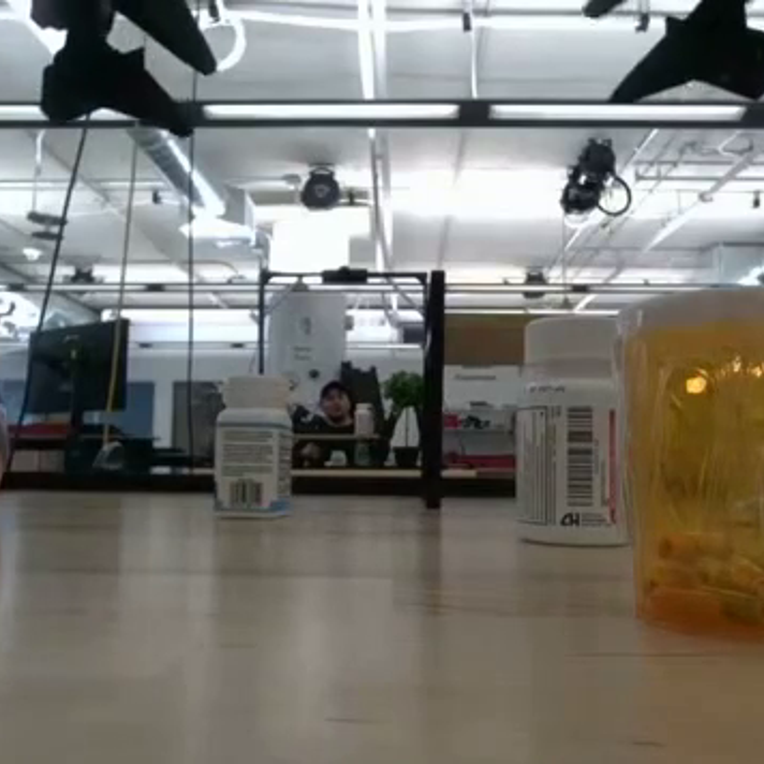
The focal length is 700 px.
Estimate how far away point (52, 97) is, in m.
0.45
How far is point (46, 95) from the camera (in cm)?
45.1
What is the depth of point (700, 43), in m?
0.40
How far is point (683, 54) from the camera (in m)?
0.40
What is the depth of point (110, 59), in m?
0.45
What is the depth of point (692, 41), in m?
0.41
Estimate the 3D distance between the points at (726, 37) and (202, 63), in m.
0.30
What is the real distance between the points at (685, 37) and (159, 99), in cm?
32.2
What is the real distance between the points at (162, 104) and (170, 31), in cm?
6.4
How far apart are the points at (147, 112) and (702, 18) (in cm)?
34.2
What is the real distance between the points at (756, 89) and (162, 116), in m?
0.36
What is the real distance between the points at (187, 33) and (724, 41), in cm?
30.3
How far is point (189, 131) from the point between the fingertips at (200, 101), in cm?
2.5
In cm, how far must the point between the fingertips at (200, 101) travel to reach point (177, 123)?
2.7
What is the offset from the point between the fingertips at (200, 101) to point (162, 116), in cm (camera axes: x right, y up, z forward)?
-2.8, -0.4, 1.3
